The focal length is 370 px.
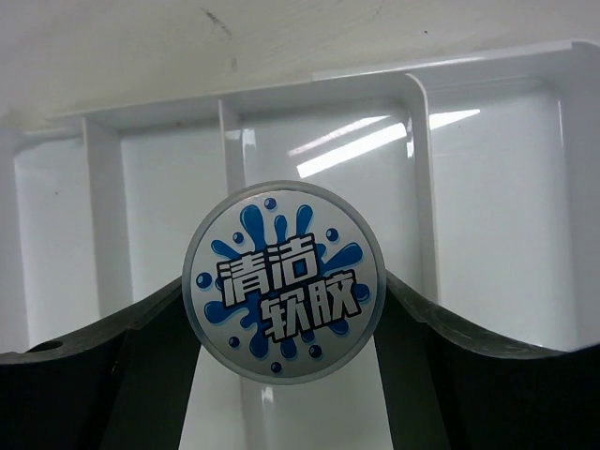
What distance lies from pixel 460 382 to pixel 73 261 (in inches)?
9.92

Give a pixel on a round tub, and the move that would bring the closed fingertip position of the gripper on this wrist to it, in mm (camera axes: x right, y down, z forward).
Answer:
[283, 282], offset (0, -3, -42)

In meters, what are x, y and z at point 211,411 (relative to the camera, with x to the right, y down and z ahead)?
(-0.056, 0.113, 0.227)

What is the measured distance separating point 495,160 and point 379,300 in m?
0.143

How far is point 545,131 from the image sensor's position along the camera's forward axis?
0.203m

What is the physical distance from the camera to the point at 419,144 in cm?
20.1

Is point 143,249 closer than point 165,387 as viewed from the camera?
No

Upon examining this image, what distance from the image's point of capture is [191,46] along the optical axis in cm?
23.3

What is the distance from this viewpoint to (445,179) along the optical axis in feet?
0.685

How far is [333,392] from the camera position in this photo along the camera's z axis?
0.218 meters

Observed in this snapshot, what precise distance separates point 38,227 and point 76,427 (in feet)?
0.747

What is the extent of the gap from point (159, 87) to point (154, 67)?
15 millimetres

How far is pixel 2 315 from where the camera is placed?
231 mm

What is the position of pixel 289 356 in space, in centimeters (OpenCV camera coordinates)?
(-0.4, 3.7, 10.7)

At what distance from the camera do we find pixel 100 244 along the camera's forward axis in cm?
21.0

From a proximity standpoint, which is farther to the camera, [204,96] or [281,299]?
[204,96]

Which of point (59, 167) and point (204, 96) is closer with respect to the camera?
point (204, 96)

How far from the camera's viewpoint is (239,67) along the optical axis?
228mm
